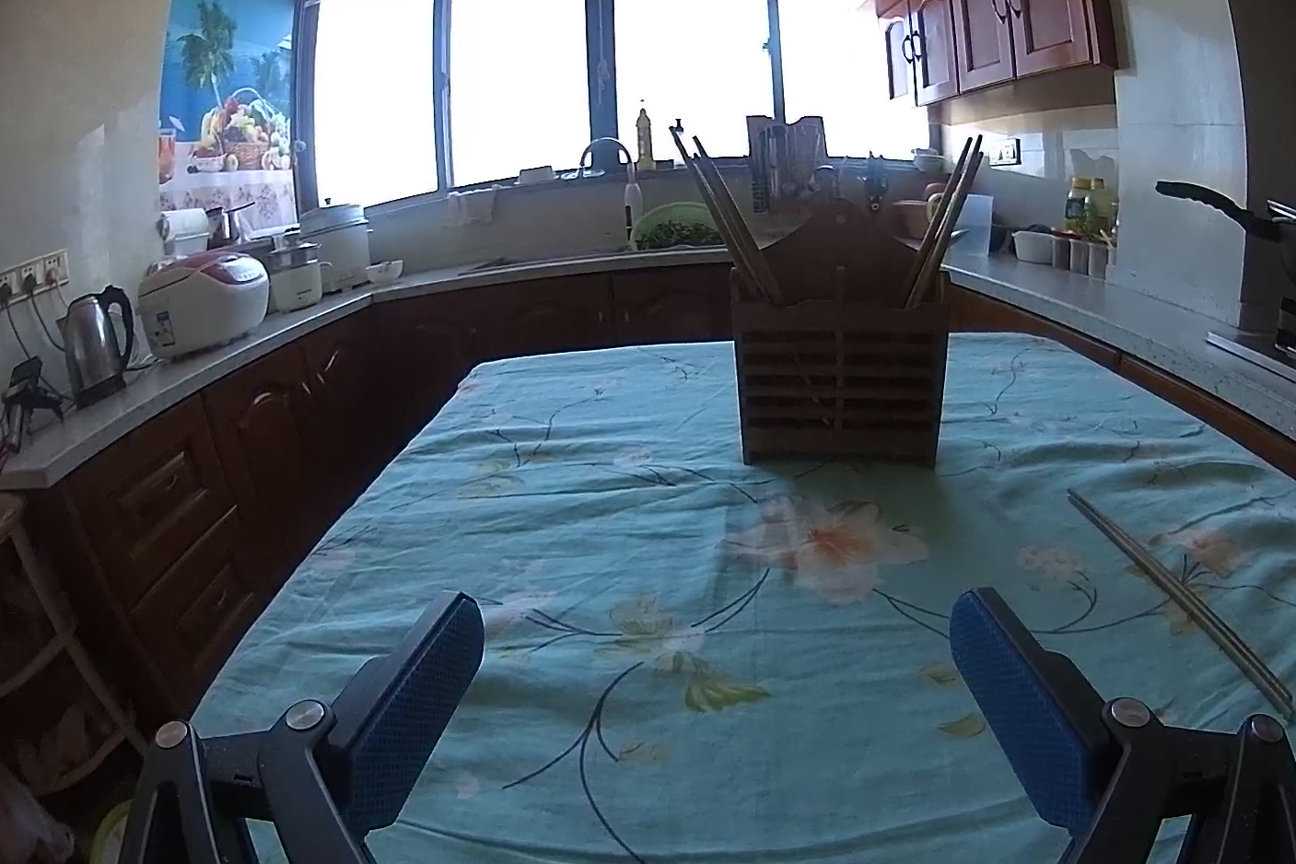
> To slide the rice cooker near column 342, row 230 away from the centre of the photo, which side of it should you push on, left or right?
right
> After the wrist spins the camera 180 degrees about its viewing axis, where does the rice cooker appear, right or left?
right
